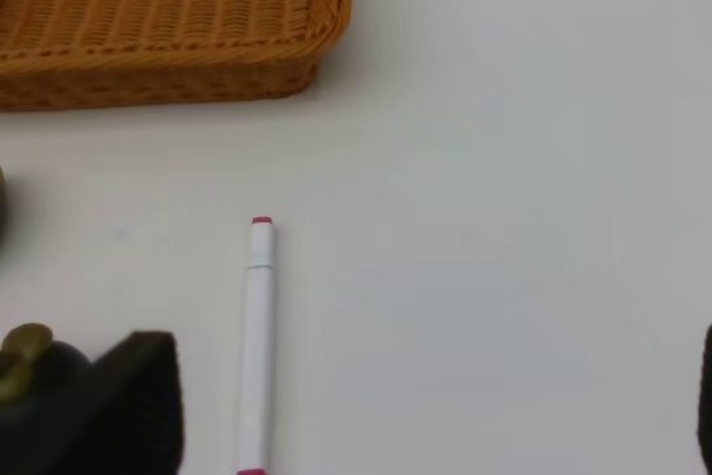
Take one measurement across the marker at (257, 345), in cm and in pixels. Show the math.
Actual size ≈ 1.7 cm
Edges: (241, 345), (275, 347)
Apparent size = sqrt((275 - 241)^2 + (347 - 345)^2) = 34 px
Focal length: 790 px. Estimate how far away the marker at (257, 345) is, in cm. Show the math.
Depth = focal length * actual size / apparent size = 790 * 1.7 / 34 = 39.5 cm
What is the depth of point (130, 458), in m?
0.100
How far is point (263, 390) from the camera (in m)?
0.389
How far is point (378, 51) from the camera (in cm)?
58.8
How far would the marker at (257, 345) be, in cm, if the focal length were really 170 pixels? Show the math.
Depth = focal length * actual size / apparent size = 170 * 1.7 / 34 = 8.5 cm
